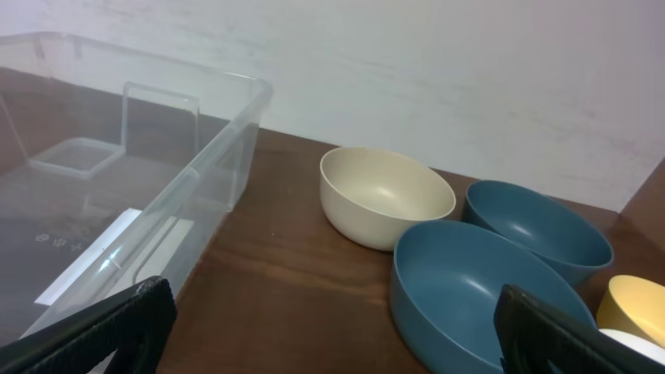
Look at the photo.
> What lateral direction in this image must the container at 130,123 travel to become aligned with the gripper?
Right.
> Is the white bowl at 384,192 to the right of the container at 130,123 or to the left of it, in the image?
Right.
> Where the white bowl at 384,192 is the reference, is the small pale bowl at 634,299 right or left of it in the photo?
Right.
